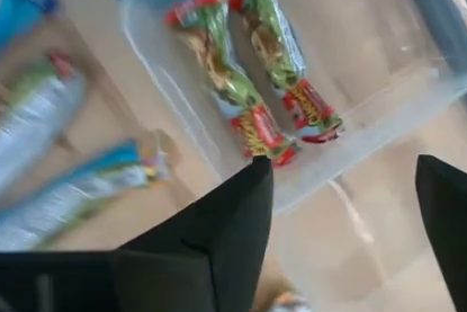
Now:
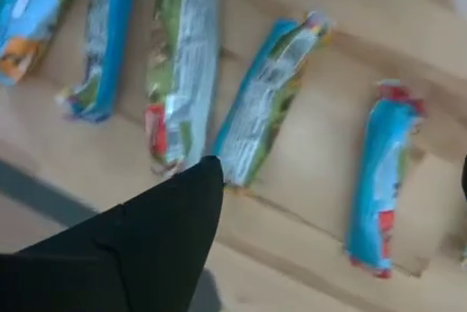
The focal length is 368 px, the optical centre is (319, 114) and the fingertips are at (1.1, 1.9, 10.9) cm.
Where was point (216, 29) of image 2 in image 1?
[64, 121]
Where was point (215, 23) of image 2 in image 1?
[66, 116]
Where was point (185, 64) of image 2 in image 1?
[9, 133]
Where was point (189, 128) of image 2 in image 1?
out of view
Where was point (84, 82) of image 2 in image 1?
out of view
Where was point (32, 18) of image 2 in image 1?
out of view
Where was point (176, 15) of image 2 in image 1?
[29, 93]
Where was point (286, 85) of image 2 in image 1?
[99, 200]
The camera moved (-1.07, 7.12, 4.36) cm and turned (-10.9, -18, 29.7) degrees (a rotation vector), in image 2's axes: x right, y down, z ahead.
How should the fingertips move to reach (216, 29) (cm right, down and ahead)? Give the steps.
Match in image 1: (64, 121)
Lens distortion: small
Corrected for the turn = (64, 121) rotated by (10.9, 18, -29.7) degrees = (220, 138)
Parallax in y = 138 − 29 = 109 px
Pixels from centre = 138 − 114 = 24 px
Depth = (focal length × move down − pixels from centre × move ahead) / parallax = (368 × 7.12 − 24 × 4.36) / 109 = (2620.16 − 104.64) / 109 = 2515.52 / 109 = 23.1 cm
Right of the camera = (x − centre x) × depth / focal length = (216 − 319) × 23.1 / 368 = -6.5 cm
Down from the camera = (y − centre y) × depth / focal length = (29 − 114) × 23.1 / 368 = -5.3 cm
Offset = (right, down, depth) − fingertips = (-6.5, -5.3, 23.1) − (1.1, 1.9, 10.9) = (-7.6, -7.2, 12.2) cm
If I closed now, would that point be between the fingertips? no
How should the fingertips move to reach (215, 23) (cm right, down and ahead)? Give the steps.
Match in image 1: (66, 116)
Lens distortion: small
Corrected for the turn = (66, 116) rotated by (10.9, 18, -29.7) degrees = (219, 133)
Parallax in y = 133 − 23 = 110 px
Pixels from centre = 133 − 114 = 19 px
Depth = (focal length × move down − pixels from centre × move ahead) / parallax = (368 × 7.12 − 19 × 4.36) / 110 = (2620.16 − 82.84) / 110 = 2537.32 / 110 = 23.1 cm
Right of the camera = (x − centre x) × depth / focal length = (215 − 319) × 23.1 / 368 = -6.5 cm
Down from the camera = (y − centre y) × depth / focal length = (23 − 114) × 23.1 / 368 = -5.7 cm
Offset = (right, down, depth) − fingertips = (-6.5, -5.7, 23.1) − (1.1, 1.9, 10.9) = (-7.6, -7.6, 12.2) cm
If I closed now, would that point be between the fingertips? no
